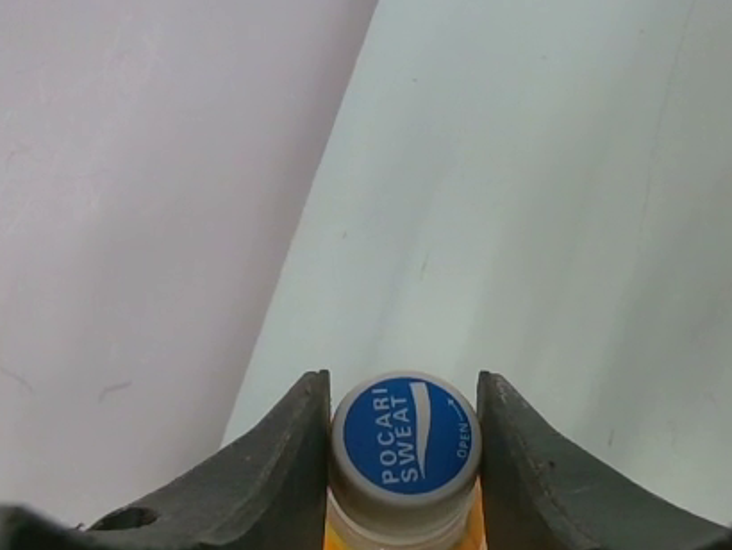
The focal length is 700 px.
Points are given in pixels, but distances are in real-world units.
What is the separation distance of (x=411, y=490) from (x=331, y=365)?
0.546 meters

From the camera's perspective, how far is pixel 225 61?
0.790 meters

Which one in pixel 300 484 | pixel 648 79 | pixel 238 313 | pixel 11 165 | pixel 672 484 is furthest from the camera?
pixel 238 313

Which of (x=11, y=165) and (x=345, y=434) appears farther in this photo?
(x=11, y=165)

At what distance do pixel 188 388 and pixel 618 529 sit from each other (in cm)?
79.9

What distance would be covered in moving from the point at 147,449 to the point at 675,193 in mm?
640

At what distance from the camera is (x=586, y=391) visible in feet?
1.418

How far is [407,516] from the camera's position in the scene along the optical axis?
0.425ft

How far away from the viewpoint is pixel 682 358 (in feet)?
1.268

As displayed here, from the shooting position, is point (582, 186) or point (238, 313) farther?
point (238, 313)

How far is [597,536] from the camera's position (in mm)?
65

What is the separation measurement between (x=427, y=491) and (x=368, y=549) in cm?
2.4

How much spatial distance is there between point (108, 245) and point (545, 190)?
47.1 centimetres

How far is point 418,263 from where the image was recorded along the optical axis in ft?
1.996

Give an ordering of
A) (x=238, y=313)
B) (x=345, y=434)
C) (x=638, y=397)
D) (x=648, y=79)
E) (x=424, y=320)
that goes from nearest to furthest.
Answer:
(x=345, y=434) < (x=638, y=397) < (x=648, y=79) < (x=424, y=320) < (x=238, y=313)

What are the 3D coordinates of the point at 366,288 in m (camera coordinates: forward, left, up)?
(0.660, -0.002, -0.013)

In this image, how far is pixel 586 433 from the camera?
1.388ft

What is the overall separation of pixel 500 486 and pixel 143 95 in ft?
2.380

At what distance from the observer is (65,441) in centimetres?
76.1

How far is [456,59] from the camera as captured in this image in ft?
2.151

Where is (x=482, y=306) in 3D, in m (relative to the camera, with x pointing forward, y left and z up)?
(0.529, -0.090, -0.024)

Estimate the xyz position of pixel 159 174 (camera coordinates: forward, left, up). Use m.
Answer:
(0.771, 0.220, 0.107)

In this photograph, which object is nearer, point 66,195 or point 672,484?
point 672,484
